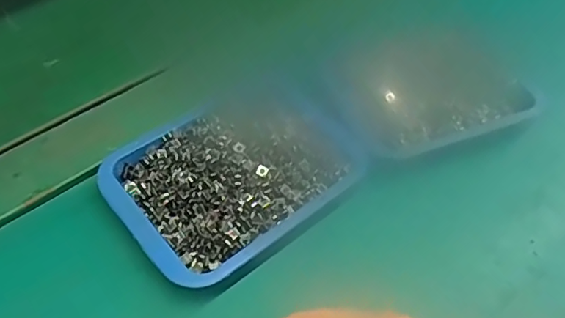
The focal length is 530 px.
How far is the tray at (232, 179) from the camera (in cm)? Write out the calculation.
Endpoints: (146, 255), (329, 117)
Real size: about 15.2 cm
Size in the image = sqrt((329 - 146)^2 + (255 - 117)^2) = 229 px
Depth = focal length * real size / size in the image = 530 * 15.2 / 229 = 35.2 cm
